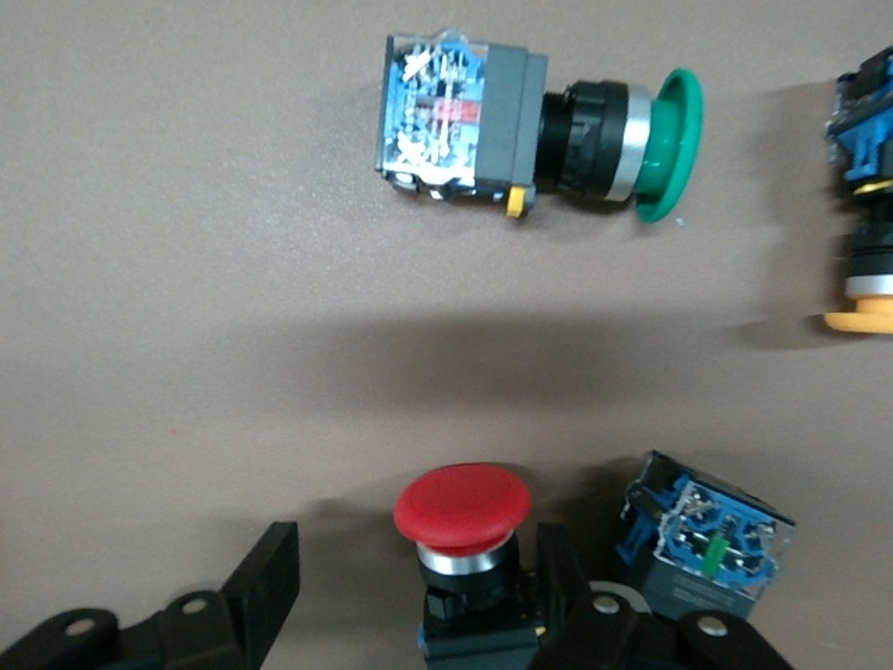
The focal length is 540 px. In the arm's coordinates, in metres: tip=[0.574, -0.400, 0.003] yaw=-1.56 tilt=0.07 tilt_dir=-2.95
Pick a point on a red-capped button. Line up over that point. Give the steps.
Red-capped button: at (456, 510)
Spot straight below the gripper: (416, 545)
Error right in the image ≈ 0.013 m
Error up in the image ≈ 0.015 m
Image right, in the arm's axes = (cos(yaw), sin(yaw)) = (cos(-1.56), sin(-1.56)) = (0.011, -1.000)
Image up, in the arm's axes = (-sin(yaw), cos(yaw)) = (1.000, 0.011)
Move = error right × image right + error up × image up = 0.013 × (0.011, -1.000) + 0.015 × (1.000, 0.011) = (0.015, -0.013) m
New position = tip + move = (0.574, -0.400) + (0.015, -0.013) = (0.589, -0.413) m
Distance to move = √(0.015² + (-0.013)²) = 0.01985 m
Already lined up (within 0.02 m)? 0.01985 < 0.02, so yes
